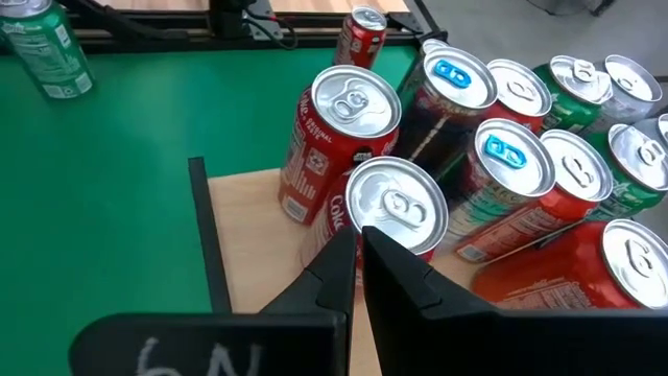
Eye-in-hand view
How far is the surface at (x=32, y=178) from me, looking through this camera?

0.382 meters.

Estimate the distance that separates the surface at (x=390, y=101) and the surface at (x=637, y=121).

0.235 meters.

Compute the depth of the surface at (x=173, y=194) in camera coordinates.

0.414 meters.

